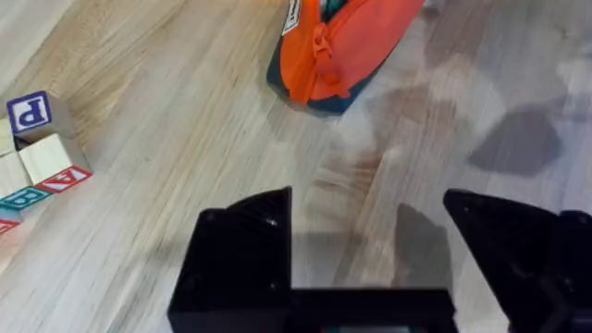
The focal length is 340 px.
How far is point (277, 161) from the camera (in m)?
0.285
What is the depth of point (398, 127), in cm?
29.9
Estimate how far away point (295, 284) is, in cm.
26.0
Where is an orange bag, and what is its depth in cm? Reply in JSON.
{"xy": [331, 54], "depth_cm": 22.9}
